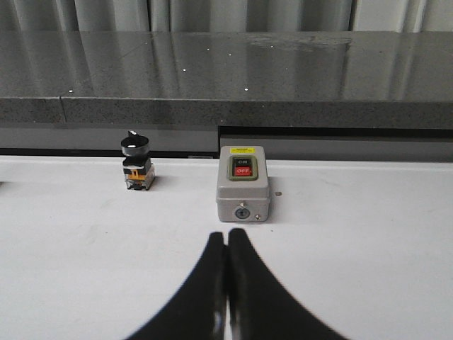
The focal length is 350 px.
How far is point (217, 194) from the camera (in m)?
0.381
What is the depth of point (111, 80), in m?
0.571
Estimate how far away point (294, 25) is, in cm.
105.1
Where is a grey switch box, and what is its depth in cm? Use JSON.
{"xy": [243, 180], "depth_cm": 38.3}
